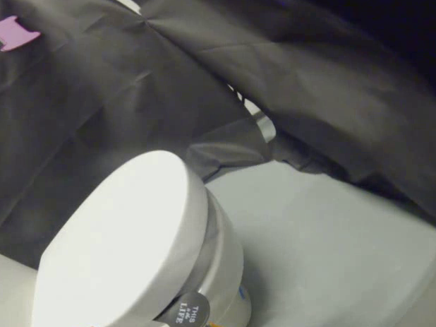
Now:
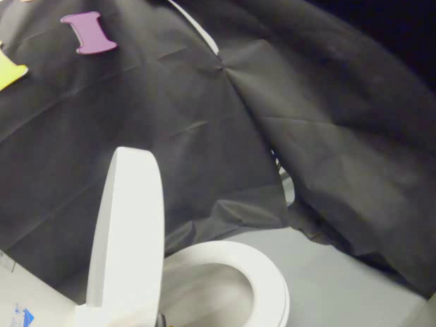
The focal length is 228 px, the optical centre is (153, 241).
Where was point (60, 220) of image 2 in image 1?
[32, 197]
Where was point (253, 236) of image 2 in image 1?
[235, 176]
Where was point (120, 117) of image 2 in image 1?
[62, 91]
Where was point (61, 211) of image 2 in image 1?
[31, 189]
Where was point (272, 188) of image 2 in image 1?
[242, 123]
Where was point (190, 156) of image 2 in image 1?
[142, 107]
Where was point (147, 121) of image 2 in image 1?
[89, 87]
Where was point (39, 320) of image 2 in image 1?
out of view
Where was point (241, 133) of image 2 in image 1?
[188, 73]
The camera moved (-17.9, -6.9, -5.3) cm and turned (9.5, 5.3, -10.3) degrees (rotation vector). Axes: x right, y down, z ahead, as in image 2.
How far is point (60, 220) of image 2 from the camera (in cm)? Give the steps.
In image 1: (32, 197)
Lens distortion: too large to triangulate
Depth by eye ~ 93.4 cm
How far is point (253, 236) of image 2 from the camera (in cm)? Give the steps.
In image 1: (235, 176)
Lens distortion: too large to triangulate
Depth by eye ~ 100.6 cm
